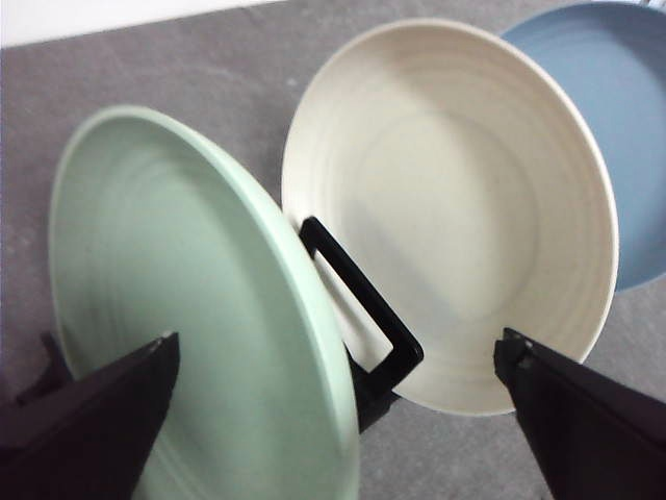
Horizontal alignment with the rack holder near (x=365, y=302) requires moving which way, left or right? My answer: right.
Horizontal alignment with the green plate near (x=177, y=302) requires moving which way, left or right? My answer: left.
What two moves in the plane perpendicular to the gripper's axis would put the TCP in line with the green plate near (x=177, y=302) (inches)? Go 3in left and 1in down.
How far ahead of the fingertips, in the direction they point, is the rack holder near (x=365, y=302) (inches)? About 5in along the axis.
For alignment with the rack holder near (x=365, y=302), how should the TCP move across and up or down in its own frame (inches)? Shift 1in right and 2in down.
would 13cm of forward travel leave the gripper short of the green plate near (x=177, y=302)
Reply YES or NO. NO.
